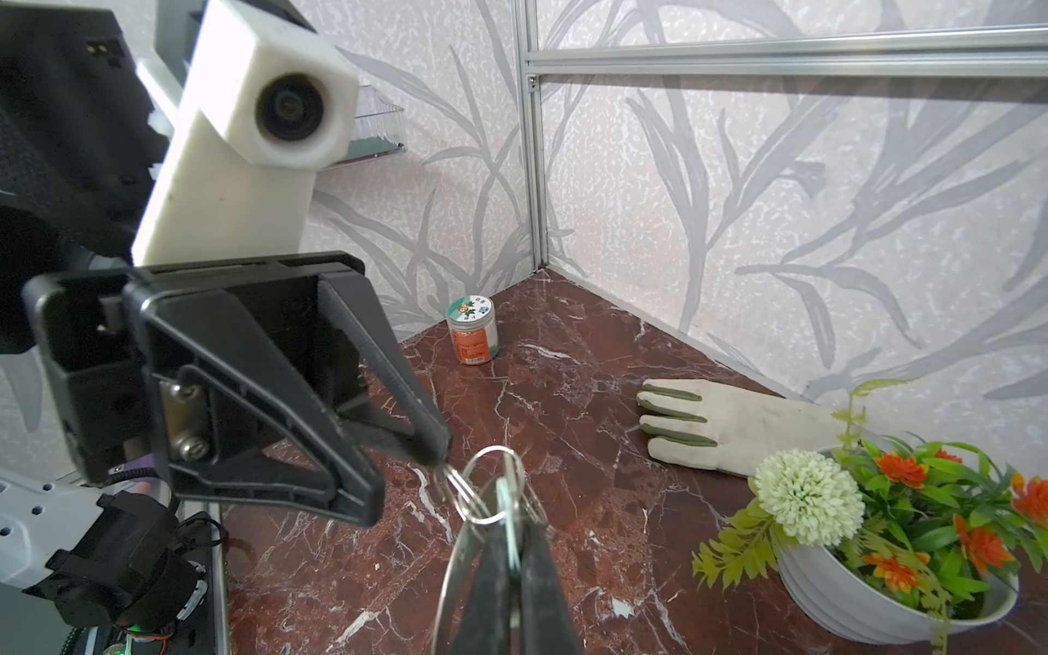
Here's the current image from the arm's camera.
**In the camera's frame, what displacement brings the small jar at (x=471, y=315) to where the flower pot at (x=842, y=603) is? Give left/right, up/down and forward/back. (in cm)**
Right 32.7 cm, down 22.4 cm, back 33.1 cm.

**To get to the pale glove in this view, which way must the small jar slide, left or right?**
Right.

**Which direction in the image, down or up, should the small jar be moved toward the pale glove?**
Down.

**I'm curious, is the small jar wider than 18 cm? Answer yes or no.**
No.

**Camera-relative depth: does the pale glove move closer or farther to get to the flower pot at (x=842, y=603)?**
Closer.

